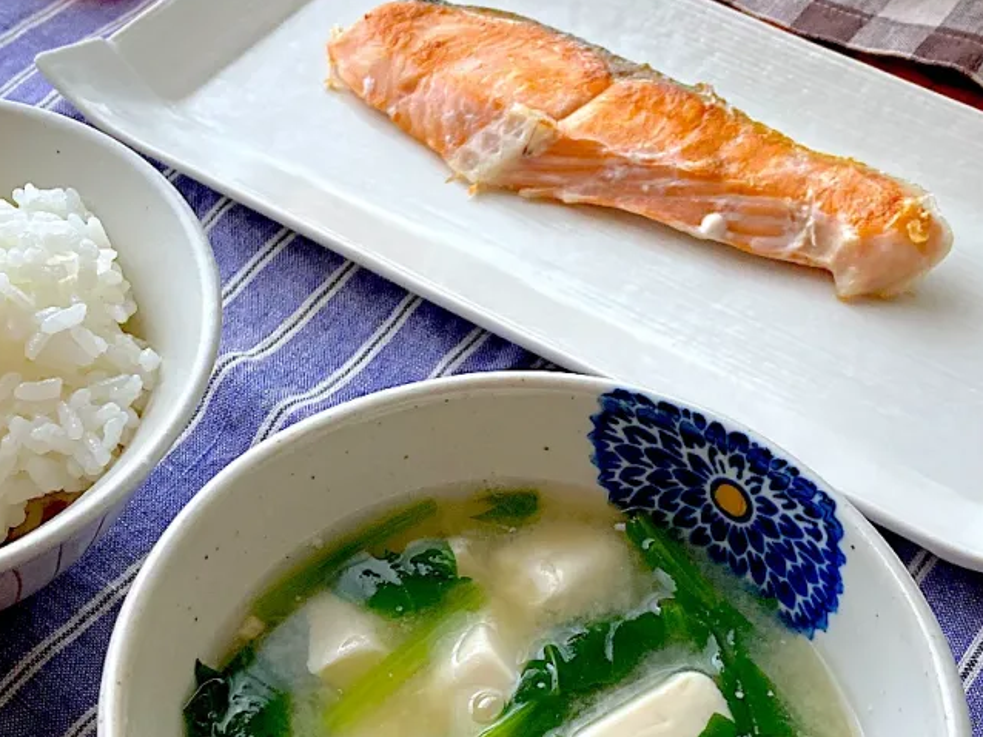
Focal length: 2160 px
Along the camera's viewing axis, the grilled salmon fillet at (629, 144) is 19.0 inches out.
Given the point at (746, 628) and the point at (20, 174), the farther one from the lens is the point at (20, 174).
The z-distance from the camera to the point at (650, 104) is 19.3 inches.
